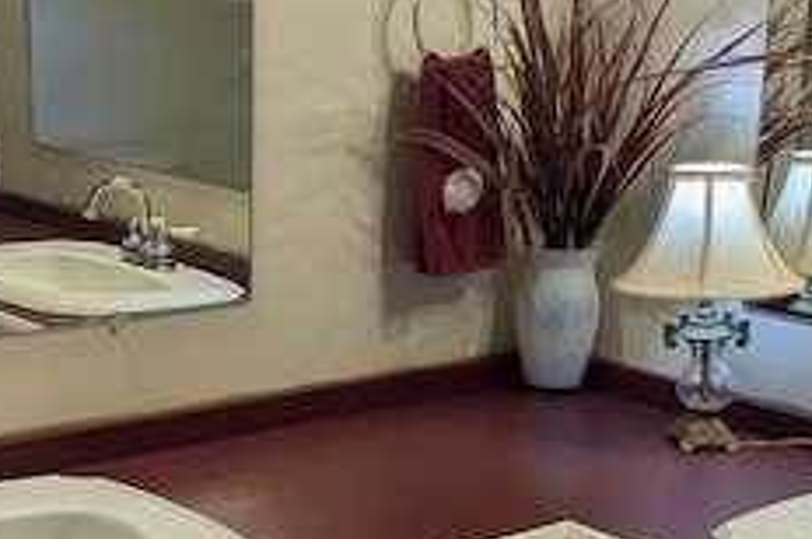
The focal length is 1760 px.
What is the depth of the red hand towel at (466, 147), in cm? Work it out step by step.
Endpoints: (460, 54), (460, 274)
Actual size ≈ 30.8 cm
Size in pixels = 274 − 54 = 220 px
Depth = focal length × actual size ÷ size in pixels = 1760 × 30.8 ÷ 220 = 246.4 cm
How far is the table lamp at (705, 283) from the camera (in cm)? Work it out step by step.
Endpoints: (736, 163), (682, 450)
Actual size ≈ 37.5 cm
Size in pixels = √((736 − 682)² + (450 − 163)²) = 292 px
Depth = focal length × actual size ÷ size in pixels = 1760 × 37.5 ÷ 292 = 226.0 cm
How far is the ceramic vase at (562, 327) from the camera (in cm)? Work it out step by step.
Endpoints: (559, 249), (555, 391)
Actual size ≈ 21.0 cm
Size in pixels = √((559 − 555)² + (391 − 249)²) = 142 px
Depth = focal length × actual size ÷ size in pixels = 1760 × 21.0 ÷ 142 = 260.3 cm
